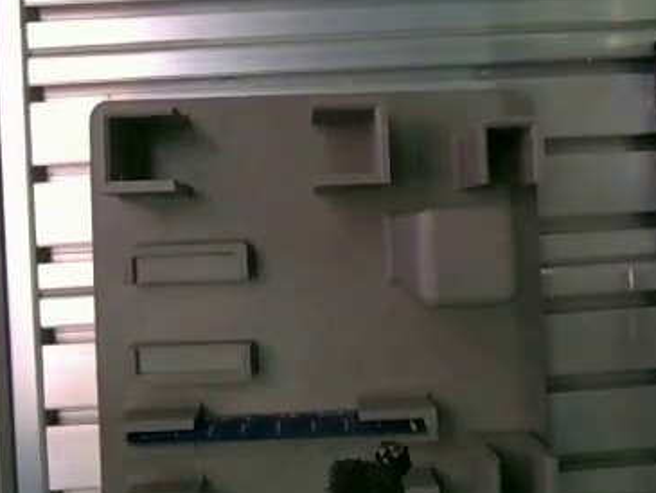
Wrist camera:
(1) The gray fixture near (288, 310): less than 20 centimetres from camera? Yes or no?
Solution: No
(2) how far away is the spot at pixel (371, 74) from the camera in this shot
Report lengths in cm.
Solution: Around 35.2 centimetres.
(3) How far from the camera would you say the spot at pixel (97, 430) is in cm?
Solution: Close to 35.0 centimetres.
